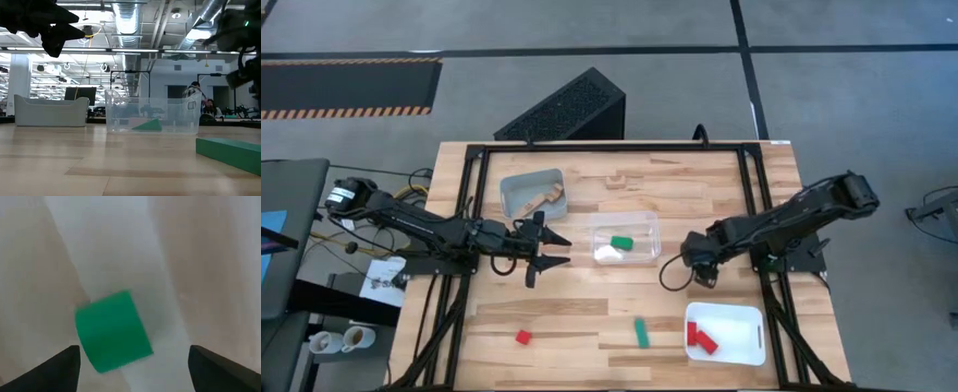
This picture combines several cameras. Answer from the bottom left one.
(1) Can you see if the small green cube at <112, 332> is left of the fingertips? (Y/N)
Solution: Y
